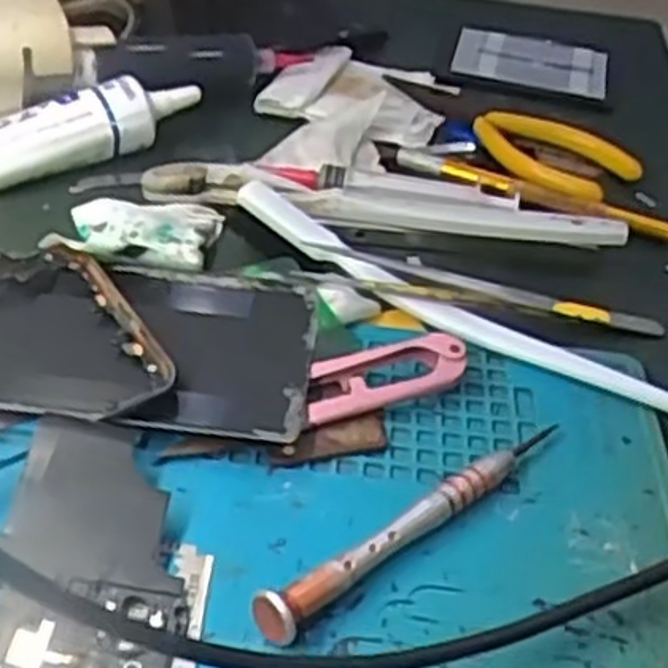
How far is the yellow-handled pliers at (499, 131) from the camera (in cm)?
47.2
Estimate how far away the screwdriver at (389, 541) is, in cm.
28.1
